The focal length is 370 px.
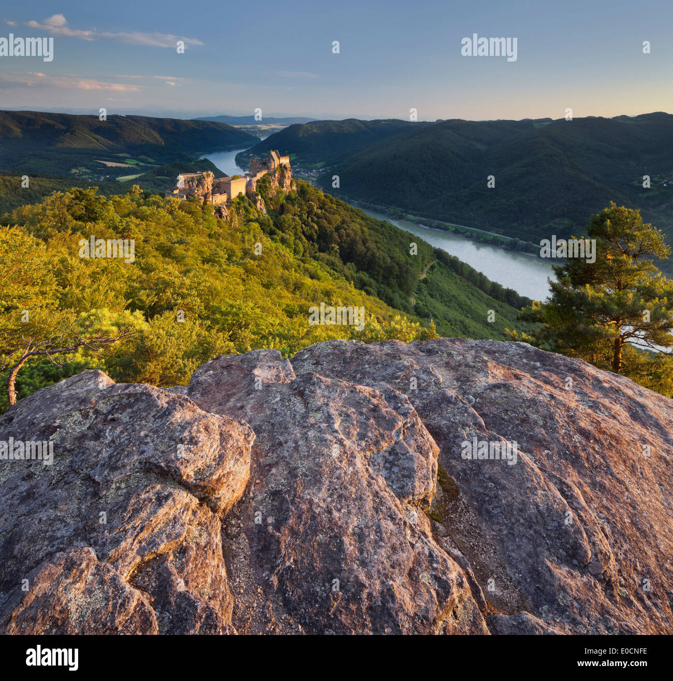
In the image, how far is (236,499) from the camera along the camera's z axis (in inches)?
182

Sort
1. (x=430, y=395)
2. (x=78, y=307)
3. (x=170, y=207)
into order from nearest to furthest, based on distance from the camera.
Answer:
(x=430, y=395)
(x=78, y=307)
(x=170, y=207)

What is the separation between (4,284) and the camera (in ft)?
36.0

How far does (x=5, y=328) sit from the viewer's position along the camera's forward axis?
9.92 metres

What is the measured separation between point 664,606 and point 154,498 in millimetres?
6057

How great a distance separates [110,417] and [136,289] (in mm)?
16462

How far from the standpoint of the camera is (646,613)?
4211 mm

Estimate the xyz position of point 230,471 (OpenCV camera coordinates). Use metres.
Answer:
(-1.30, 1.60, 4.46)

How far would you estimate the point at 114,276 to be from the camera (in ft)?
62.8

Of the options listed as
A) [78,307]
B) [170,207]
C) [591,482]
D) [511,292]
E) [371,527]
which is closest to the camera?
[371,527]

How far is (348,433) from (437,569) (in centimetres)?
207

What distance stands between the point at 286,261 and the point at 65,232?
28.0 meters

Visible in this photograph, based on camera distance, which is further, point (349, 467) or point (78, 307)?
point (78, 307)

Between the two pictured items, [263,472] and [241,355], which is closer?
[263,472]

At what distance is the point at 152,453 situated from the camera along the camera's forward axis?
169 inches

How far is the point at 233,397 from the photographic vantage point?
6695 millimetres

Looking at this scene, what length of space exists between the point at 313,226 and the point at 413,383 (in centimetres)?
7276

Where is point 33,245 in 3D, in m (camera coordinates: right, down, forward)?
(-12.53, -3.92, 15.16)

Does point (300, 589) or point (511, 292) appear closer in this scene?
point (300, 589)

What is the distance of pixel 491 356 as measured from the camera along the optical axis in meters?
9.39

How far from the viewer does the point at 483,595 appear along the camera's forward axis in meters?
4.18

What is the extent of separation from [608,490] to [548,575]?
2031 mm
